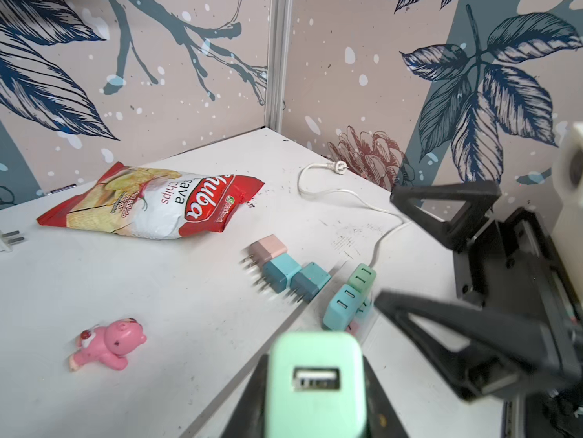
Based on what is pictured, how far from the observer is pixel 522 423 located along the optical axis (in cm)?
28.6

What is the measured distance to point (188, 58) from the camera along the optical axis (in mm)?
593

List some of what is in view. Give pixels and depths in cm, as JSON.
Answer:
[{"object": "pink toy", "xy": [110, 344], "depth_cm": 28.8}]

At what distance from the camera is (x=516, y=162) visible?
48.8 centimetres

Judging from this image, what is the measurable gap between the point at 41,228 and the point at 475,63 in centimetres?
76.8

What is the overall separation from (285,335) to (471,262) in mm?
193

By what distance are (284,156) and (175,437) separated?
0.563 meters

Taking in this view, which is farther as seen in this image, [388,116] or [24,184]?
[388,116]

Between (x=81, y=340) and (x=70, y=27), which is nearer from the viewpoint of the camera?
(x=81, y=340)

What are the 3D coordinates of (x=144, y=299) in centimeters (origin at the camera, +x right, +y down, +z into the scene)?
(-18.7, 9.6, 35.8)

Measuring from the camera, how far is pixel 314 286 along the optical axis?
1.207 ft

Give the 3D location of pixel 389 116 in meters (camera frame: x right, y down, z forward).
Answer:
(0.236, -0.227, 0.611)

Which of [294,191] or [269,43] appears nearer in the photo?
[294,191]

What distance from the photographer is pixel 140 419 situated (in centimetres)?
26.6

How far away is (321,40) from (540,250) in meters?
0.654

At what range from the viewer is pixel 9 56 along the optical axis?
406 mm

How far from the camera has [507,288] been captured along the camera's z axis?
0.513ft

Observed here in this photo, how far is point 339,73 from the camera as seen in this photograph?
25.57 inches
